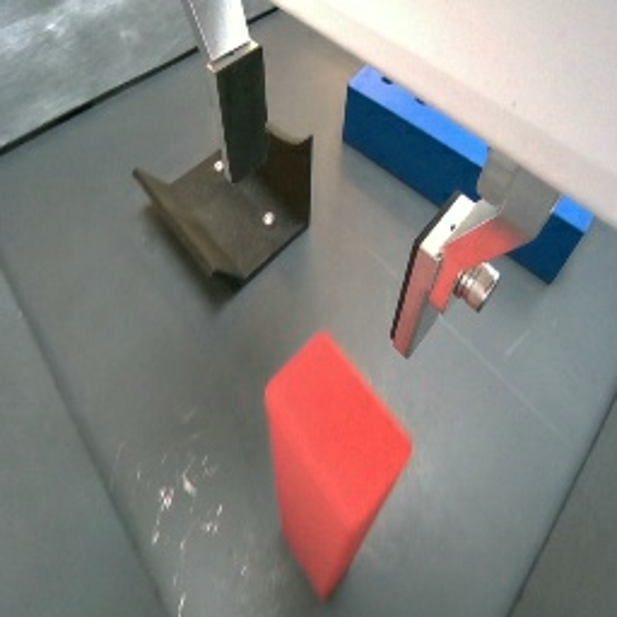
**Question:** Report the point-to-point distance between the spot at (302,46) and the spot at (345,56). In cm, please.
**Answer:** 5.9 cm

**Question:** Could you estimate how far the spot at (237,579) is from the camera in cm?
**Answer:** 22.6 cm

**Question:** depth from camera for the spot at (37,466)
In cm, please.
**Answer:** 22.1 cm

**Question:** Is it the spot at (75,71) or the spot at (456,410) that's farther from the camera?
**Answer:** the spot at (75,71)

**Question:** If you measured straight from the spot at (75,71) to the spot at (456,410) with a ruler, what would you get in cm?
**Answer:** 47.3 cm

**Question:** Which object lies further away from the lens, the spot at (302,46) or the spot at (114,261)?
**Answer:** the spot at (302,46)

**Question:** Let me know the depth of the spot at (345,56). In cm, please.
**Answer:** 48.3 cm

